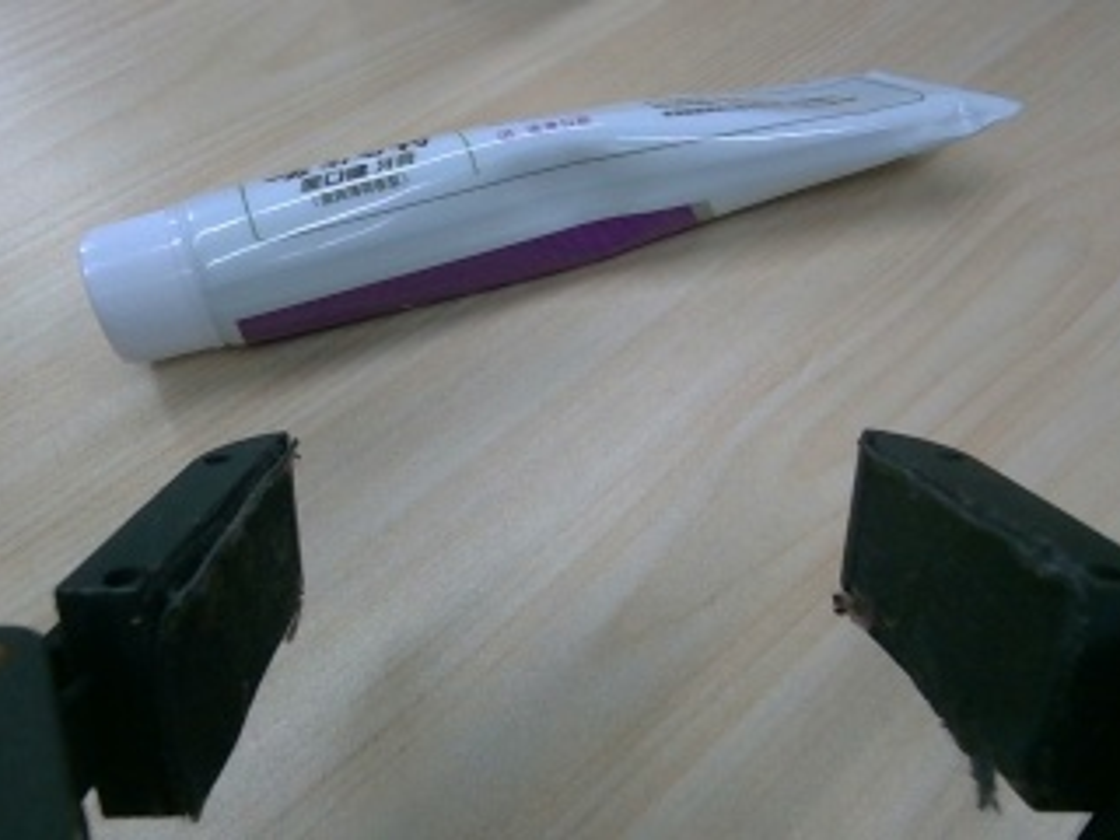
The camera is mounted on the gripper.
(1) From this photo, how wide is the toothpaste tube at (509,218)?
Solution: The toothpaste tube at (509,218) measures 31 mm across.
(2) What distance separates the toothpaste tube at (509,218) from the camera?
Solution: The toothpaste tube at (509,218) lies at roughly 154 mm from the camera.
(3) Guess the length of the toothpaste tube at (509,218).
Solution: Physically, the toothpaste tube at (509,218) is about 189 mm in length.
